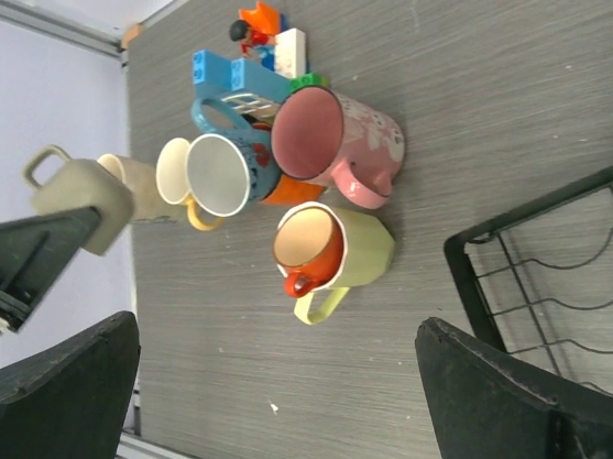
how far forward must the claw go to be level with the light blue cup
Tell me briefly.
Approximately 12 inches.
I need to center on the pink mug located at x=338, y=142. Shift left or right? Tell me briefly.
Confirmed: right.
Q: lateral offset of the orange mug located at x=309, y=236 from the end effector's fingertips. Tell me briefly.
From here, 1 inch right.
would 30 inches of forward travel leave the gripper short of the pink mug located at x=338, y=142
No
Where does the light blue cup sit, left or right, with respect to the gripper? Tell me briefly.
My answer: left.
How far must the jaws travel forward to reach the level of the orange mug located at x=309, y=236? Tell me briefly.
9 inches in the pointing direction.
